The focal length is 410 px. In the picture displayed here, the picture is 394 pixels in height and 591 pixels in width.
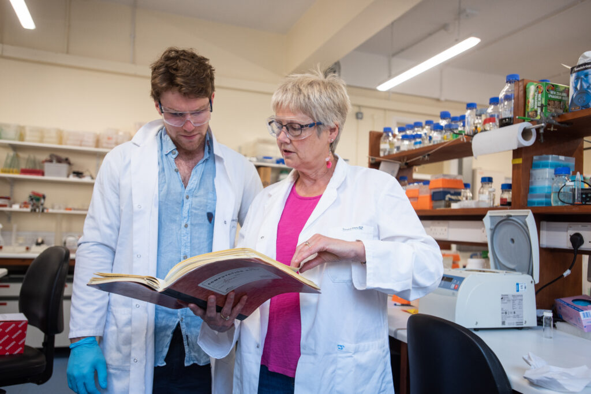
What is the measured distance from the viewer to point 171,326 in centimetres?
139

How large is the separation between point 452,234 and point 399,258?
181 cm

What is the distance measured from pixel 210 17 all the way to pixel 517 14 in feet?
12.8

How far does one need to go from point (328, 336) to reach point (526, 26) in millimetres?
5683

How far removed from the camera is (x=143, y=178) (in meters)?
1.41

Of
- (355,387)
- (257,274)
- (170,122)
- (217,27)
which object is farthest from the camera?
(217,27)

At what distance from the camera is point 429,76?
6703mm

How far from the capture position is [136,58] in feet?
17.1

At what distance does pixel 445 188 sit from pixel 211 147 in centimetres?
172

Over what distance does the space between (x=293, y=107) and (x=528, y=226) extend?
132cm

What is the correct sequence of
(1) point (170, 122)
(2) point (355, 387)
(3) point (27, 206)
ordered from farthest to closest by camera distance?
1. (3) point (27, 206)
2. (1) point (170, 122)
3. (2) point (355, 387)

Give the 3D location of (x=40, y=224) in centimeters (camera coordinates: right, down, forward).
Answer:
(-294, 32, 475)

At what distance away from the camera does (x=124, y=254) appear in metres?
1.39

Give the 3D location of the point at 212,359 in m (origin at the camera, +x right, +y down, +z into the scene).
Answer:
(-0.29, 0.57, 1.44)

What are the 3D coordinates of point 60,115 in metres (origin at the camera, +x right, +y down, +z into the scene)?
(-2.79, -0.97, 4.88)

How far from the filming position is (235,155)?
1667mm

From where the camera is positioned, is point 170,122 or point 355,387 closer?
point 355,387

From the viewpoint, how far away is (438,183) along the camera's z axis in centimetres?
273

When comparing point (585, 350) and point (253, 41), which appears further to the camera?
point (253, 41)

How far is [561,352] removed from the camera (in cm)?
152

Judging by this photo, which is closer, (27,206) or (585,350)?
(585,350)

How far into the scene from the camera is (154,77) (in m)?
1.42

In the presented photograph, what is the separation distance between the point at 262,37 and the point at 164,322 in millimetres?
5233
